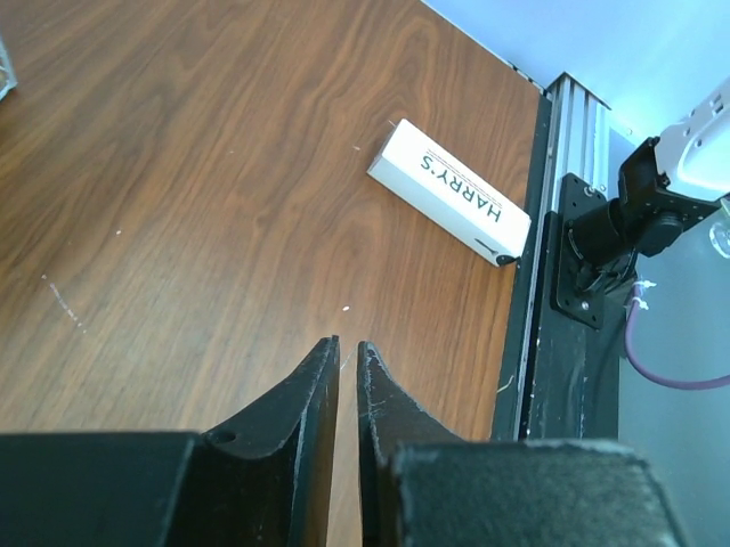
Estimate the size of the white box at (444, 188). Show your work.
Actual size ≈ 16.7 cm
Edges: (385, 145), (524, 246)
Size in the image = sqrt((524 - 385)^2 + (246 - 145)^2) = 172 px
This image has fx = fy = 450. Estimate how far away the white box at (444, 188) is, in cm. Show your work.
Depth = focal length * actual size / size in the image = 450 * 16.7 / 172 = 43.7 cm
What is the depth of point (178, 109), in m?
0.360
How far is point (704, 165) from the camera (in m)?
0.356
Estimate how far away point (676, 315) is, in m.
0.572
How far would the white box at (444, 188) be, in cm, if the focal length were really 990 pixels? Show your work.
Depth = focal length * actual size / size in the image = 990 * 16.7 / 172 = 96.1 cm
